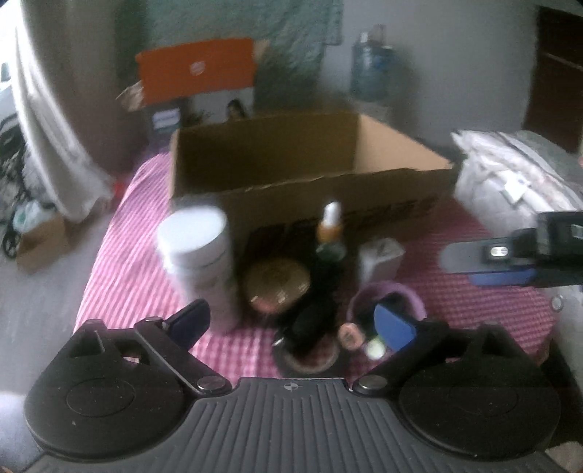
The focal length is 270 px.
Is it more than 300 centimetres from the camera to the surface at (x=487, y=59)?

no

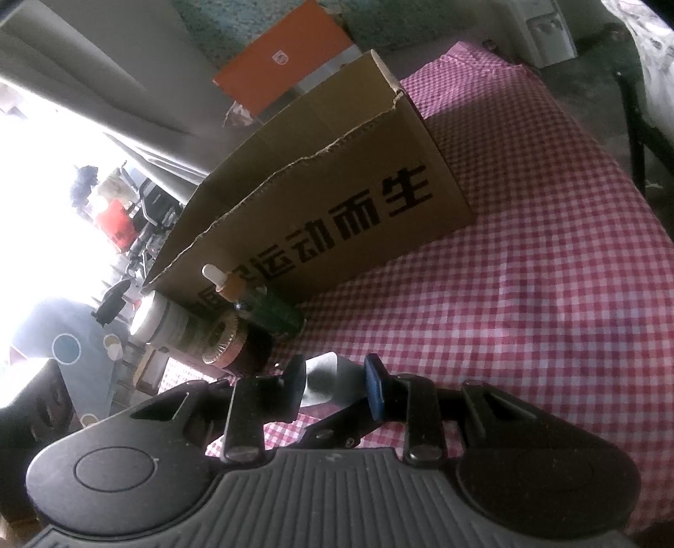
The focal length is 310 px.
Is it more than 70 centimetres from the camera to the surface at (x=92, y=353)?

yes

